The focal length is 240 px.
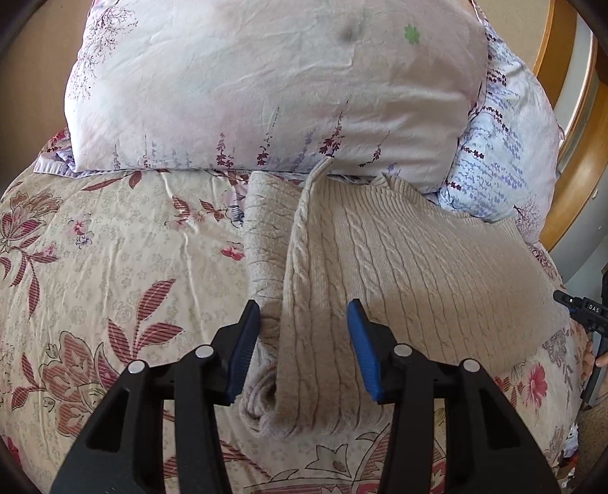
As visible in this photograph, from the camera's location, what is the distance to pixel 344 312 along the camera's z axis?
0.427ft

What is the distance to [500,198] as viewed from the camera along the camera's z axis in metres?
0.296

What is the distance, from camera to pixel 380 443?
0.097m

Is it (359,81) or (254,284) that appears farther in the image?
(359,81)

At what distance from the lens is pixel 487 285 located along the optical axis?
0.182 m

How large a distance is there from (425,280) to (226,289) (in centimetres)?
14.2

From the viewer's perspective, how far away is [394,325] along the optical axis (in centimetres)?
13.3

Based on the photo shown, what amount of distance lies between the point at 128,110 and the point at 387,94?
0.234 metres

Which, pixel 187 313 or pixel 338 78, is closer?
pixel 187 313

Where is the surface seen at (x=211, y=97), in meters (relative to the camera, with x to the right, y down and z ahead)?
(-0.073, -0.117, 0.151)

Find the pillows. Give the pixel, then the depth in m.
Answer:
[268, 91], 0.158 m

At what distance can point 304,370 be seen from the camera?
10.1cm

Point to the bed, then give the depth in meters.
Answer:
[112,266], 0.128 meters

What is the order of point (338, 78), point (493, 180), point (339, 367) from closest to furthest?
point (339, 367) < point (338, 78) < point (493, 180)

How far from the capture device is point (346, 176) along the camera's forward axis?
0.269 metres

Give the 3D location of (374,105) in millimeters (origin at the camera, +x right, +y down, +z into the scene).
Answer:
(65, -130, 186)

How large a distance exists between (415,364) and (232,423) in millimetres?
93

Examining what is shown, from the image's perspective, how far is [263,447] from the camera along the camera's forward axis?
88mm

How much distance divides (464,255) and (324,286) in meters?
0.166
